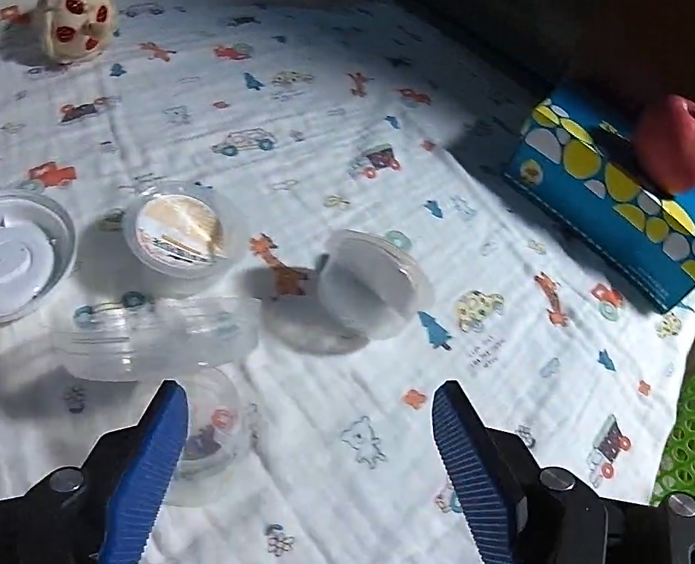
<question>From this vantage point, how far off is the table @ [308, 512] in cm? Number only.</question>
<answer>20.1</answer>
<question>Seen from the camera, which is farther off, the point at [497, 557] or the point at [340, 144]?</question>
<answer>point at [340, 144]</answer>
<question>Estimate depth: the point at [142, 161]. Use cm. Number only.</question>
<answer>30.2</answer>
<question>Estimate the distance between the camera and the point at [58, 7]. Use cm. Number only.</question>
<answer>29.8</answer>
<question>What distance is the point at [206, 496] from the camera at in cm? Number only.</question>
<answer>19.1</answer>
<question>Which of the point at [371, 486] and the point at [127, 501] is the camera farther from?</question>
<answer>point at [371, 486]</answer>
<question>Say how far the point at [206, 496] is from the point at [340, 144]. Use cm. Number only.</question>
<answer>29.1</answer>
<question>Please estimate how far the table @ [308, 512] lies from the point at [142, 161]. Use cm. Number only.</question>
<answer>25.4</answer>
